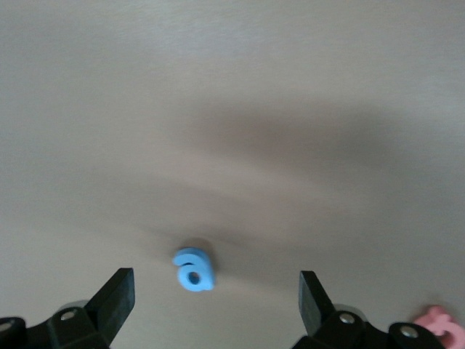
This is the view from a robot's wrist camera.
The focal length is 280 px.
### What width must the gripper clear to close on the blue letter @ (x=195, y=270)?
Around 26 millimeters, I'd say.

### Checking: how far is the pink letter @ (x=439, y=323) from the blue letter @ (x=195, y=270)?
173 millimeters

